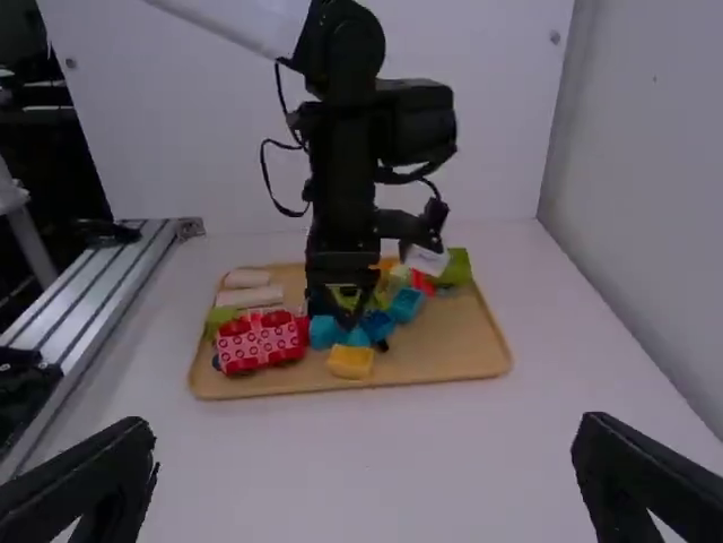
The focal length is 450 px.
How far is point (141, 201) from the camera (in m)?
0.80
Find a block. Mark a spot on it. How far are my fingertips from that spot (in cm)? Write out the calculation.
Where the fingertips would meet: pixel (366, 439), depth ≈ 9.5 cm
Block: pixel (347, 362), depth ≈ 49.9 cm
Ahead = object depth - fingertip depth = 49.9 - 9.5 = 40.4 cm
Right of the fingertips ≈ -1.8 cm
Down from the fingertips ≈ 6.2 cm
Straight-line distance = sqrt(ahead^2 + right^2 + down^2) = sqrt(40.4^2 + (-1.8)^2 + 6.2^2) = 40.9 cm
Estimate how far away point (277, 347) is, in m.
0.51
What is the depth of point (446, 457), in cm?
42.3
